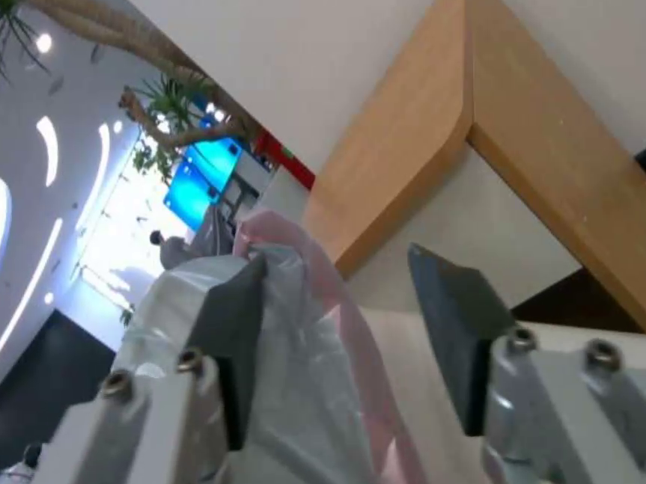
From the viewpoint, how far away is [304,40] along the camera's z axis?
2.275 ft

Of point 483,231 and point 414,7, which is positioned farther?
point 414,7

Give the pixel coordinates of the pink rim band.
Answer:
(326, 300)

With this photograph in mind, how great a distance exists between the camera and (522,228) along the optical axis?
357 millimetres

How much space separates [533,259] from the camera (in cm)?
37.5

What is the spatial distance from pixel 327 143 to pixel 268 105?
143mm

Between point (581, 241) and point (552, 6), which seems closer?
point (581, 241)

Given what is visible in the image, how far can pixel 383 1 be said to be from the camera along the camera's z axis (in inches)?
24.53

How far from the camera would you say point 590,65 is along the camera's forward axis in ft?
1.98

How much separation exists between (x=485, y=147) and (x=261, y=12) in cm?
52.1

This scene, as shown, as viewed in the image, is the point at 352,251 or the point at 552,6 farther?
the point at 552,6

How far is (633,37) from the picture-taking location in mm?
573

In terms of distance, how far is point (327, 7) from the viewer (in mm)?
652

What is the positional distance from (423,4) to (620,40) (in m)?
0.31

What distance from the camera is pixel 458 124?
12.31 inches

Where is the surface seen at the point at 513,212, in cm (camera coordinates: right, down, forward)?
(18.1, -2.1, 34.9)

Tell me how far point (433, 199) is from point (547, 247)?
119 mm

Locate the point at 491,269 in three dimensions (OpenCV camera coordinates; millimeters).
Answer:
(181, 22, 395)
